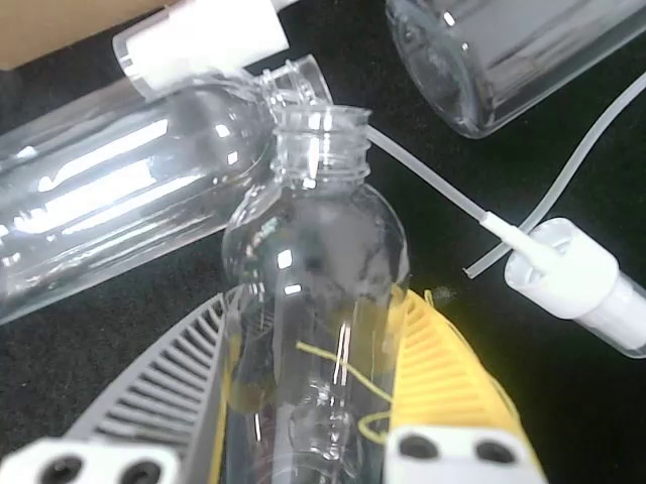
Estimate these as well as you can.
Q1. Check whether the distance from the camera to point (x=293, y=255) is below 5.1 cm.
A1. No

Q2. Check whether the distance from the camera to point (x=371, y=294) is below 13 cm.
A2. Yes

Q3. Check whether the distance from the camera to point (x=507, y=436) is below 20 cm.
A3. Yes

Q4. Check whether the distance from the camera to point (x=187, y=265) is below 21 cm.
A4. Yes

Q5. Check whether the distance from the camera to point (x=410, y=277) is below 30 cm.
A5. Yes

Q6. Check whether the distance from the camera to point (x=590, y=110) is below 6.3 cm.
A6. No

